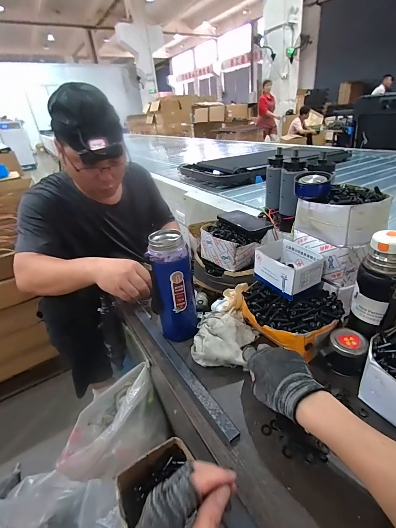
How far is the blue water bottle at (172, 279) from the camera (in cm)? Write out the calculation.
Opposite edges: (165, 229), (178, 342)
Real size ≈ 22.3 cm
Size in the image = √((178 − 165)² + (342 − 229)²) = 114 px
Focal length ≈ 270 px
Depth = focal length × real size ÷ size in the image = 270 × 22.3 ÷ 114 = 52.8 cm
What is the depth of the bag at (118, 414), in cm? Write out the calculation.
Opposite edges: (56, 471), (156, 396)
Real size ≈ 29.3 cm
Size in the image = √((156 − 56)² + (471 − 396)²) = 125 px
Depth = focal length × real size ÷ size in the image = 270 × 29.3 ÷ 125 = 63.3 cm
